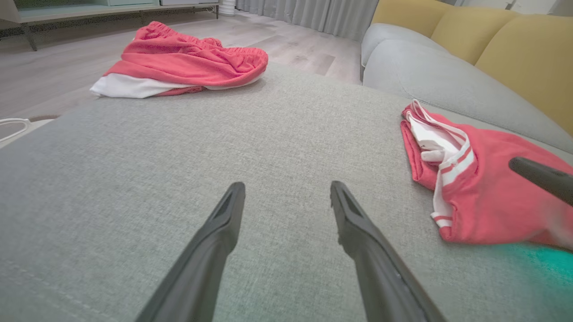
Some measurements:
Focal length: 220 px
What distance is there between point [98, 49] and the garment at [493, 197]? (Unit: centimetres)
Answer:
183.5 cm
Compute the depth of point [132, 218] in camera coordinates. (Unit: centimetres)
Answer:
14.5 cm
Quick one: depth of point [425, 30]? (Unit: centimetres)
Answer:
219.0 cm
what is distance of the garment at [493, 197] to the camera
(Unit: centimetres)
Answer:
17.6 cm
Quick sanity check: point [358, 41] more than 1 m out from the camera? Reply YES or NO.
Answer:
YES
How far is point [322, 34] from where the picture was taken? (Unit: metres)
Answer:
3.052 m
